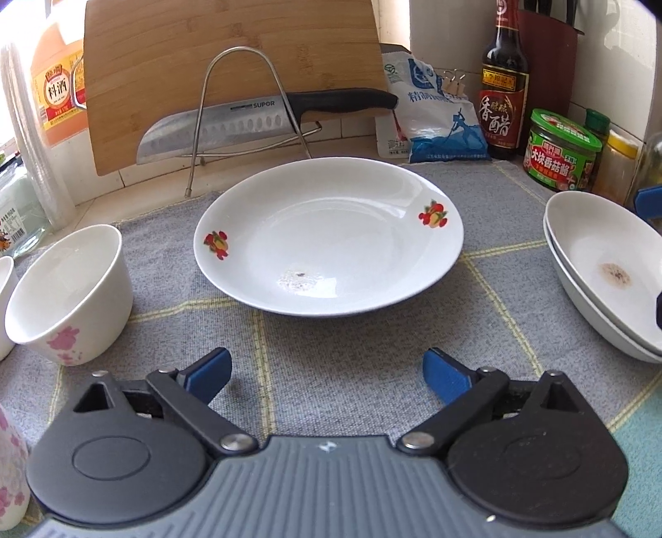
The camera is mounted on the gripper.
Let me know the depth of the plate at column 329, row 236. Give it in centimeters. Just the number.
23.2

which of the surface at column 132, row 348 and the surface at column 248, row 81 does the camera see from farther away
surface at column 248, row 81

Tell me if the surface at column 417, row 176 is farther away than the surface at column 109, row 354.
Yes

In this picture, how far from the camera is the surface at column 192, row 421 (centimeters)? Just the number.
6.6

